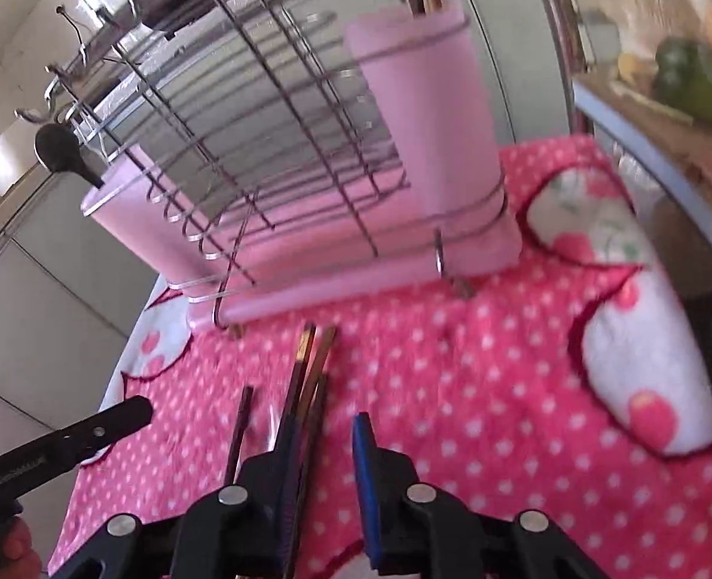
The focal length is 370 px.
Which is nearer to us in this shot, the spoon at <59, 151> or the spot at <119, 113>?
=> the spoon at <59, 151>
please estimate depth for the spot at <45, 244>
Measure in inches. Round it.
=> 29 in
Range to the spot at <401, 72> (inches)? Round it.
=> 5 in
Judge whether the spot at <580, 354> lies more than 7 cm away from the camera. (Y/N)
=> Y
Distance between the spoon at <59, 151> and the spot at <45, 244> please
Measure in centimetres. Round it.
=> 80 cm
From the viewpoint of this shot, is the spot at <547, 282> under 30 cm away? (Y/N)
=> Y
